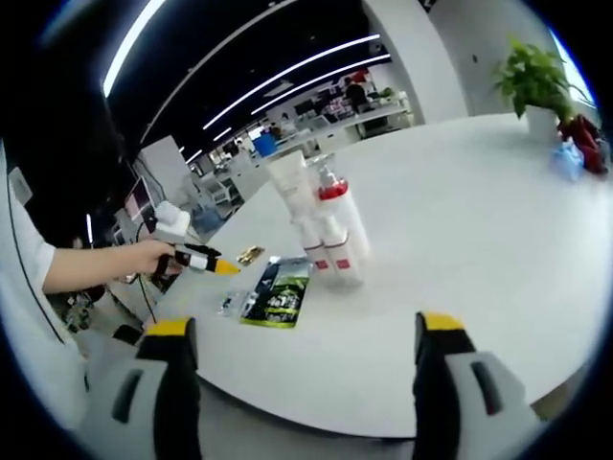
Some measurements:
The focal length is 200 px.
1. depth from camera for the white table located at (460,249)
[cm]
21.8 centimeters
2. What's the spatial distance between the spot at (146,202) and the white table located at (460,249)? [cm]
91.1 centimeters
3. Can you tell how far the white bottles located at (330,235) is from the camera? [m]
0.223 meters
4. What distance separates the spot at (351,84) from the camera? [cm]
322.3 centimeters
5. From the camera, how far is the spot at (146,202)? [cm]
58.7 centimeters
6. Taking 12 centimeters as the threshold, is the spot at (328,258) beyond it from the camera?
yes
